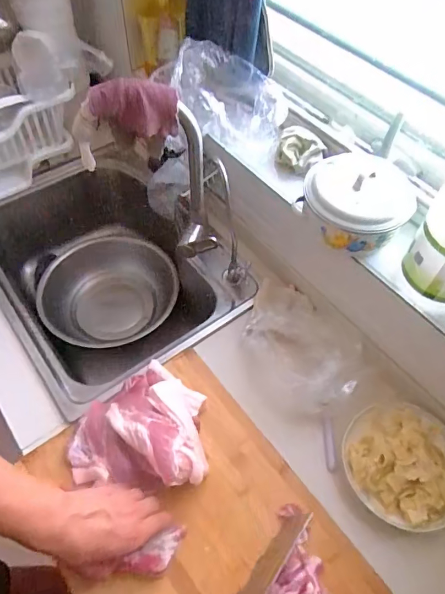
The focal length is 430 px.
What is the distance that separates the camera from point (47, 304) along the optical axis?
1.150 m

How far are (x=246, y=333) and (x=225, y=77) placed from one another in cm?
47.5

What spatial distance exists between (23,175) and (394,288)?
0.851 m

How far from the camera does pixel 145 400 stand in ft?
2.055

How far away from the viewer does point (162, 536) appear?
55.5cm

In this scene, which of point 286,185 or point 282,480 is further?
point 286,185

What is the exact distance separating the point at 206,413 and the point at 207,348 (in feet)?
0.527

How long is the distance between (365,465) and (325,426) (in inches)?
3.02

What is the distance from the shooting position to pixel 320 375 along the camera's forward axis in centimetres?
70.7

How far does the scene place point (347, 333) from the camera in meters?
0.771

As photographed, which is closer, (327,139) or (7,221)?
(327,139)

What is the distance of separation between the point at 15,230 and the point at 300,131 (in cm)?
72.7

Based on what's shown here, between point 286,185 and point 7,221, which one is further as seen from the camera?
point 7,221

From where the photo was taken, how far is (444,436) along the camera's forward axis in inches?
26.67

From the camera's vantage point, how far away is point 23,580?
3.023 feet

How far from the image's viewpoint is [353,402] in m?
0.709

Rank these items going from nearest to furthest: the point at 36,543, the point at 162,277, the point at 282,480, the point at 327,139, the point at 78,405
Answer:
the point at 36,543, the point at 282,480, the point at 78,405, the point at 327,139, the point at 162,277

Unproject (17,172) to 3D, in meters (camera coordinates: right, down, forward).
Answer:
(-0.475, -0.288, 0.997)

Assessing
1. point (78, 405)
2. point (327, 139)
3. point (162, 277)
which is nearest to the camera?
point (78, 405)

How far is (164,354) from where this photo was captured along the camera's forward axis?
0.762m

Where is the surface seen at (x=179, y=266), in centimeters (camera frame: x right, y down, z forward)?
(-11.0, -7.7, 110.3)

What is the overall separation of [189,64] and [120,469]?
69.1 cm

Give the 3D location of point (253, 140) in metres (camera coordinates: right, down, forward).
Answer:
(0.057, -0.285, 0.783)
